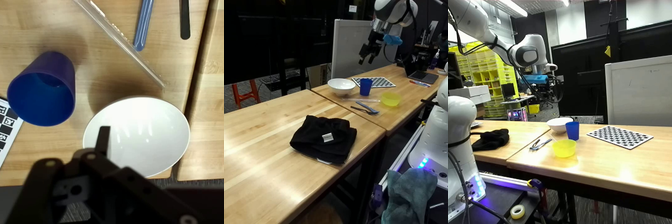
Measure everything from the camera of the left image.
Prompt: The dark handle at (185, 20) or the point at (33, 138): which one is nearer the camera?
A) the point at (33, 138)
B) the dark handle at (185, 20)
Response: B) the dark handle at (185, 20)

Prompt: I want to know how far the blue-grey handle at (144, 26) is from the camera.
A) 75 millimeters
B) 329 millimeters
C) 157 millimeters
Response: B) 329 millimeters

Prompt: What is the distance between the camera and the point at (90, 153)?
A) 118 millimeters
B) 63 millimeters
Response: A) 118 millimeters

